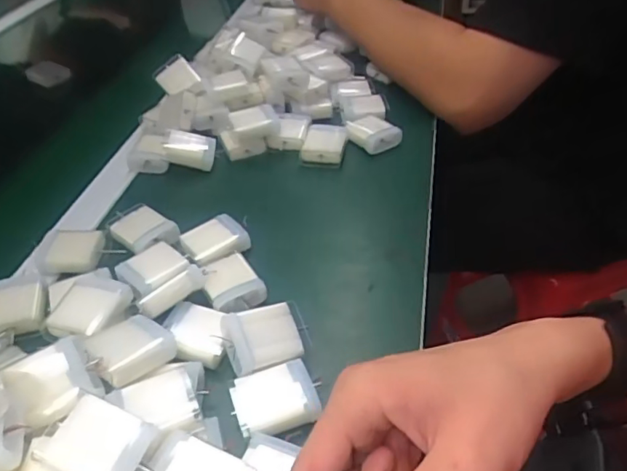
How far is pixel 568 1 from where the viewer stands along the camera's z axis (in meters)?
0.557

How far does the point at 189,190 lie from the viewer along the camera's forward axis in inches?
21.21

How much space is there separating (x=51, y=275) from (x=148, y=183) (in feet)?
0.478

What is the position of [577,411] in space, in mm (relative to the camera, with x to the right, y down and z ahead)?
(136, 91, 279)

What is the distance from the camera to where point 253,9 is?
3.222 feet

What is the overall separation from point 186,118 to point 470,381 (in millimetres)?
440

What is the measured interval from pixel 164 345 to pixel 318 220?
0.193 m

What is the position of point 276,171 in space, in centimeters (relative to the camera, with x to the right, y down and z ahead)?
(-3.8, -6.6, 56.2)

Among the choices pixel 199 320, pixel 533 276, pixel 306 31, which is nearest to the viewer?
pixel 199 320

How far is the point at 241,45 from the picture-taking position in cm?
64.6

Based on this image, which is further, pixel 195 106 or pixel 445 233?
pixel 445 233

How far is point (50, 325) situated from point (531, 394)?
0.300 meters

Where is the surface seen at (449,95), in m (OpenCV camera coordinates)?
(0.140, -0.144, 0.565)

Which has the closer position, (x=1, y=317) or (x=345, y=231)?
(x=1, y=317)

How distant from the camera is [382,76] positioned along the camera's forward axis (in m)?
0.685

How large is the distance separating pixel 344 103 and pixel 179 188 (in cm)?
21.7

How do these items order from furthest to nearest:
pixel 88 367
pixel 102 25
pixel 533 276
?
pixel 102 25 > pixel 533 276 > pixel 88 367

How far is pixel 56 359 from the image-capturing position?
306 millimetres

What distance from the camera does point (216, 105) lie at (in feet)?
1.918

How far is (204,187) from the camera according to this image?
1.767 ft

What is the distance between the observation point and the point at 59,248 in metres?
0.449

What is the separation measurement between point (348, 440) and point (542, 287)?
803mm
